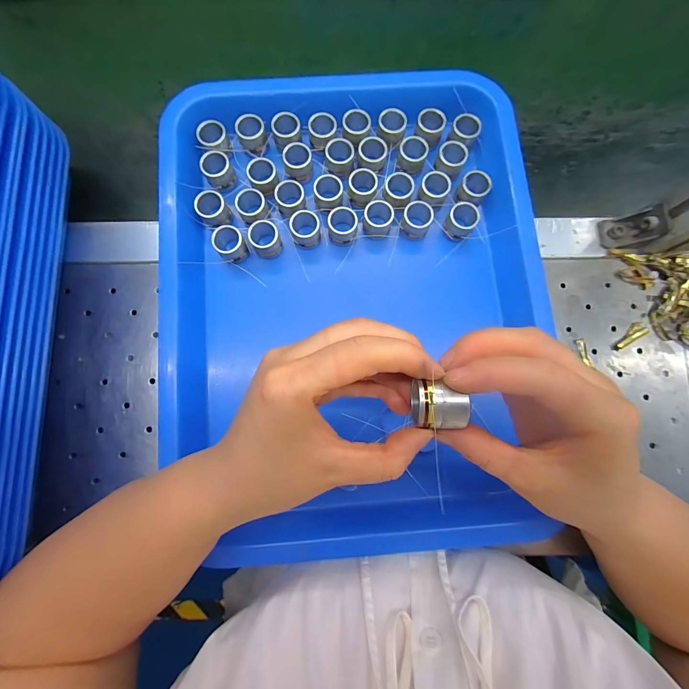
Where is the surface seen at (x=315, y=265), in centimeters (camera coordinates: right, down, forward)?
(-2.7, -7.3, 30.4)

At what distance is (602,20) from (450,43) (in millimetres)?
177

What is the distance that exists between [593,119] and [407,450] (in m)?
0.392

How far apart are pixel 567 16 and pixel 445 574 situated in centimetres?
55.9

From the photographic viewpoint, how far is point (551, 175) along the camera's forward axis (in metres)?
0.316

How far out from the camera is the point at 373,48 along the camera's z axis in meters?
0.338

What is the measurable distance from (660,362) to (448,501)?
222 millimetres

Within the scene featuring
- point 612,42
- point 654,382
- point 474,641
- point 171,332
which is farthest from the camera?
point 612,42

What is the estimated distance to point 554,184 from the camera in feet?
1.035

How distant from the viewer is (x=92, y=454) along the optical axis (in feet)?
0.879

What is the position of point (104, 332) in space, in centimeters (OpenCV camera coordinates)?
(-20.6, -1.0, 28.3)

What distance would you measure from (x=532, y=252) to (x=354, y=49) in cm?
28.0

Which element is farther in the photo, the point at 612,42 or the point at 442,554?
the point at 612,42

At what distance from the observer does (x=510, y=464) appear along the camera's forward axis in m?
0.158

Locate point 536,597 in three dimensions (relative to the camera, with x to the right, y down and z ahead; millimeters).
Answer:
(118, 155, 202)

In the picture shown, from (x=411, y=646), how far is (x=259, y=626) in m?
0.088

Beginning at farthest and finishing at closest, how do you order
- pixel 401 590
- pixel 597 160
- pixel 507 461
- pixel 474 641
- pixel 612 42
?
pixel 612 42 → pixel 597 160 → pixel 401 590 → pixel 474 641 → pixel 507 461

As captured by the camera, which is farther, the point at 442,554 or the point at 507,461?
the point at 442,554

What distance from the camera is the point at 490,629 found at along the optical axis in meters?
0.186

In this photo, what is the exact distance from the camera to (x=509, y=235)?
273 millimetres

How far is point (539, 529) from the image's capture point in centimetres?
22.8

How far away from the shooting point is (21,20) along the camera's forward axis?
0.345 metres

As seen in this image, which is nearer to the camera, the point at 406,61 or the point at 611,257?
the point at 611,257
